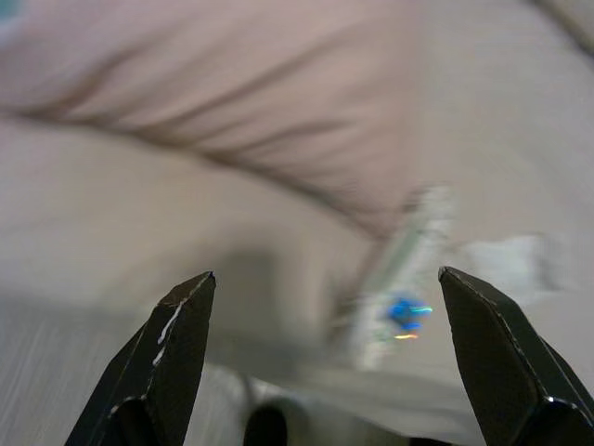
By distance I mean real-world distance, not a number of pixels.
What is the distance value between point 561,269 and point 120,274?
1.010ft

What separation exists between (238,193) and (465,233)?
16.3cm

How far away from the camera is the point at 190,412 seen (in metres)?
0.088

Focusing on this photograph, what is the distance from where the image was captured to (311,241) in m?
0.253

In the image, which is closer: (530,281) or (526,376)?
(526,376)

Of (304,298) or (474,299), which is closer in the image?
(474,299)

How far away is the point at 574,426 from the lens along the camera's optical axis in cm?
6.6

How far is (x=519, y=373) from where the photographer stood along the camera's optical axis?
0.237 feet

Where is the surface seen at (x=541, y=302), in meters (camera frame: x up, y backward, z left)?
(-0.056, -0.263, -0.171)

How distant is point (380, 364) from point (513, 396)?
19.0 cm

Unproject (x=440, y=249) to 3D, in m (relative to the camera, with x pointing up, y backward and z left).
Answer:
(-0.019, -0.263, -0.099)

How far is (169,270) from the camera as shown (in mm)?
239

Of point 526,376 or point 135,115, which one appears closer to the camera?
point 526,376

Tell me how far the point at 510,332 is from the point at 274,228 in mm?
185

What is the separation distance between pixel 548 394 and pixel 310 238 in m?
0.192

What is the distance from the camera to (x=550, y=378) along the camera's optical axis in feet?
0.224

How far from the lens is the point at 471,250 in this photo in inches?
10.51

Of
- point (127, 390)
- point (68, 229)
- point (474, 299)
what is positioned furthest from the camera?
point (68, 229)

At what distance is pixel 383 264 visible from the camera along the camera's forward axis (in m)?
0.254

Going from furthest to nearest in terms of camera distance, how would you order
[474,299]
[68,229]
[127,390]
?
[68,229], [474,299], [127,390]

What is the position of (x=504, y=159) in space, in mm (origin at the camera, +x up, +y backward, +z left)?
(51, -302, -165)

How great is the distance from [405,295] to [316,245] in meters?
0.067

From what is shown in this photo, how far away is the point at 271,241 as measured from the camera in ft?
0.818
